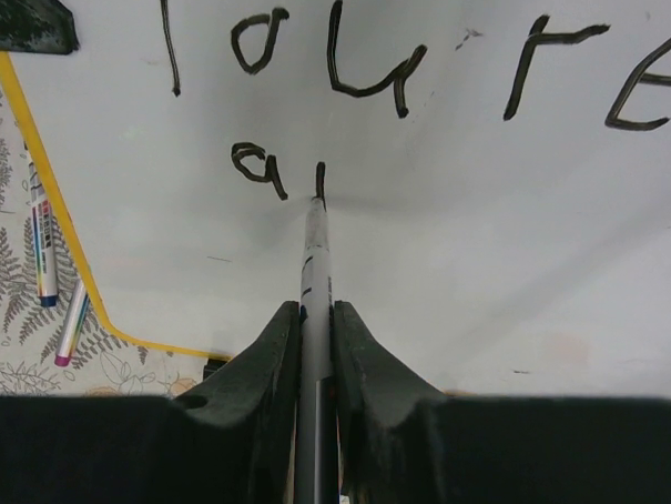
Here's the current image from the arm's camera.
greater camera distance (the spot at pixel 68,142, the spot at pixel 335,345): spot at pixel 68,142
farther object (the spot at pixel 341,342 | the spot at pixel 32,290): spot at pixel 32,290
the spot at pixel 171,180 camera distance (cm): 18
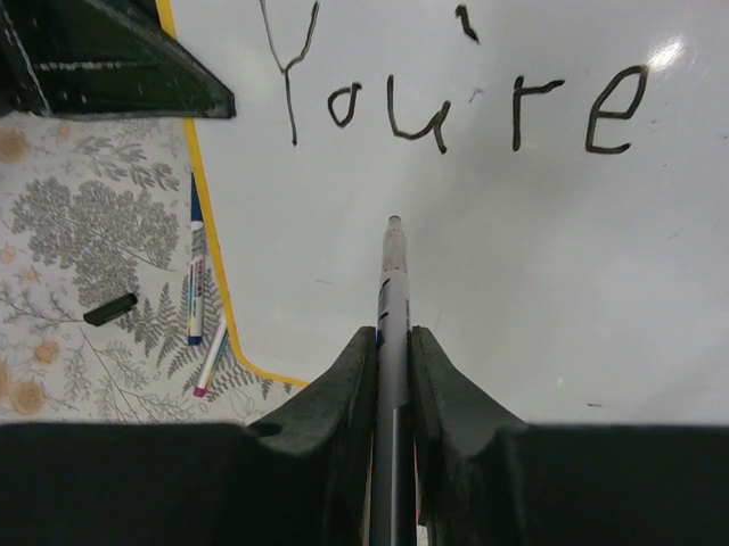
greater camera distance (the spot at pixel 581,295, the spot at pixel 508,92): spot at pixel 581,295
farther object (the spot at pixel 109,411 | the spot at pixel 647,59): spot at pixel 109,411
the spot at pixel 281,33 camera distance (cm): 20
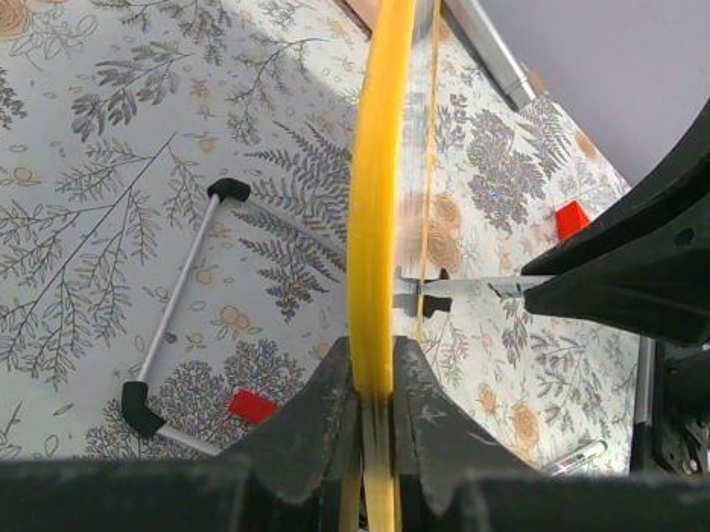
greater camera distance (the spot at pixel 321,9, the spot at pixel 535,421): spot at pixel 321,9
farther object (the spot at pixel 546,52 | the spot at pixel 447,63): spot at pixel 546,52
the spot at pixel 221,437 camera distance (cm): 31
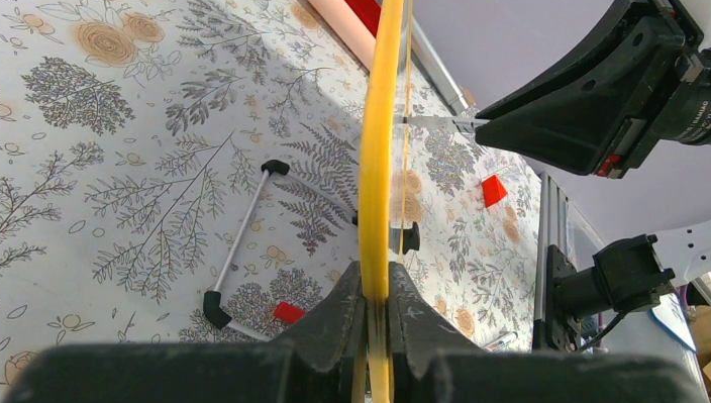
greater camera distance (the spot at pixel 291,126, the spot at pixel 333,74): spot at pixel 333,74
farther object (the spot at pixel 132,246 | the spot at pixel 440,42): spot at pixel 440,42
the spot at pixel 321,65 camera distance (cm): 51
